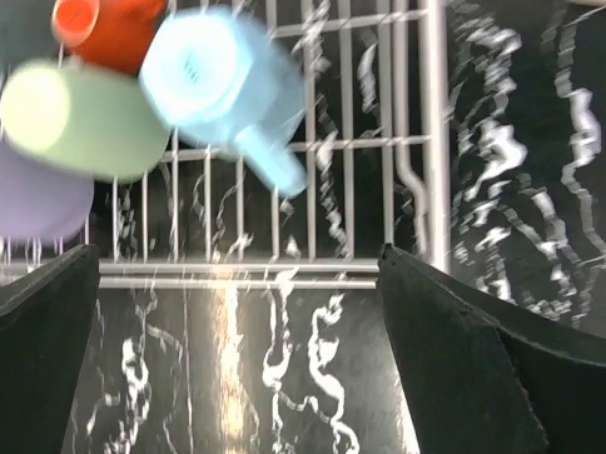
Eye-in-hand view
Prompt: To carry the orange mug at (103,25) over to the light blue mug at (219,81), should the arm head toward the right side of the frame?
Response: yes

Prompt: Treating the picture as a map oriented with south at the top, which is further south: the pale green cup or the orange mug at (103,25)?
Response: the orange mug

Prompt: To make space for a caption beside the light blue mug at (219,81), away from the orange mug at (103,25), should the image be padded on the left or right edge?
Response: right

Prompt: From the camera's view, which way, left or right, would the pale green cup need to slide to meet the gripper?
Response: right

